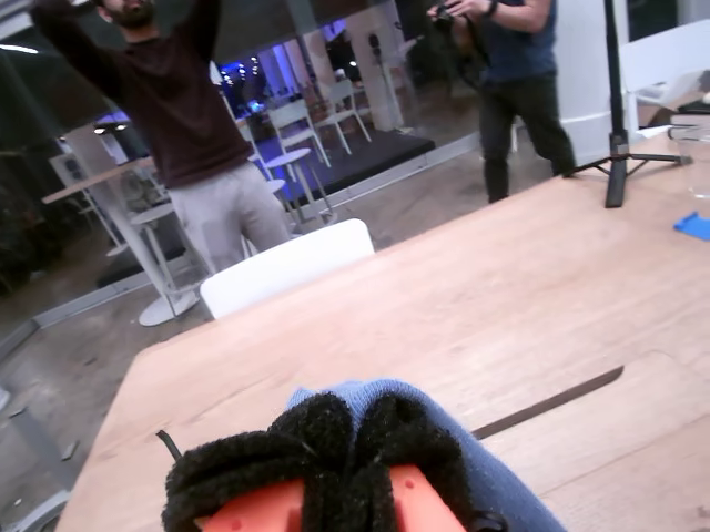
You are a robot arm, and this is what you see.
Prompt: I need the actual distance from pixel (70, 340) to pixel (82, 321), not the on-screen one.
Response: Close to 31.4 centimetres.

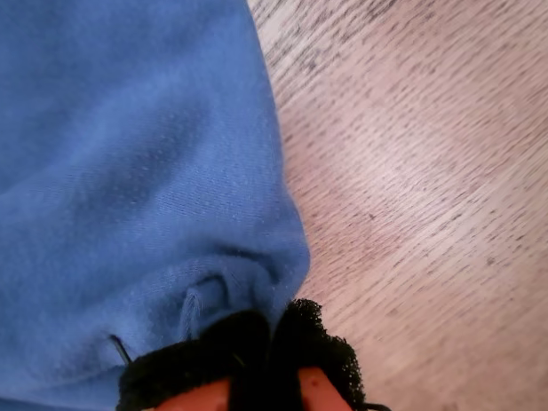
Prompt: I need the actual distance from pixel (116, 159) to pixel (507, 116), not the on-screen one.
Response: Close to 14.8 centimetres.

